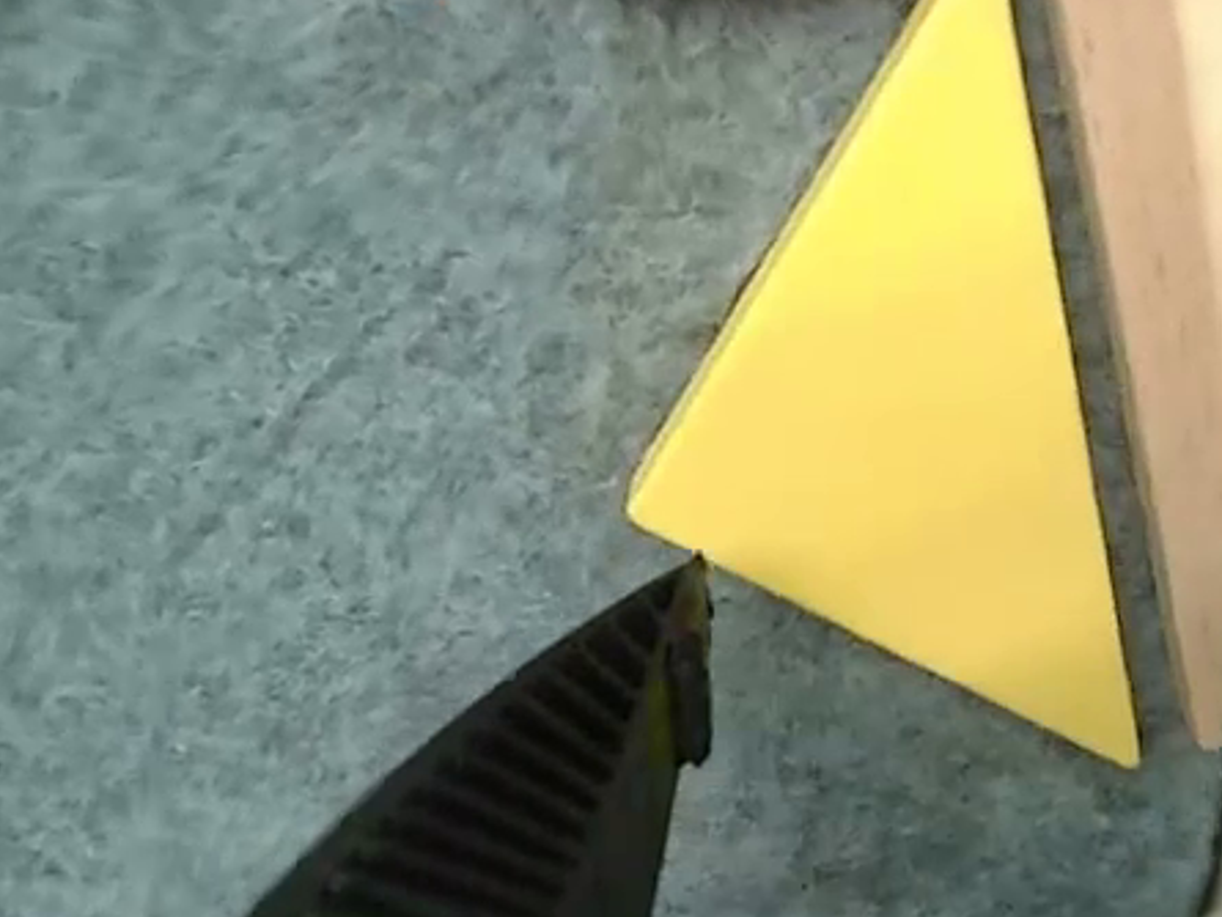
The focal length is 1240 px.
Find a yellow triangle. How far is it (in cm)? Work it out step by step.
Pixel: (869, 451)
Edges: (673, 411), (1066, 343)
Apparent size = sqrt((1066 - 673)**2 + (411 - 343)**2) = 399 px
Actual size ~ 4.1 cm
Distance from the camera = focal length * actual size / apparent size = 1240 * 4.1 / 399 = 12.7 cm
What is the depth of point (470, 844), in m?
0.090
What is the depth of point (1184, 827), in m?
0.161
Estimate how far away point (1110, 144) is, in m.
0.120
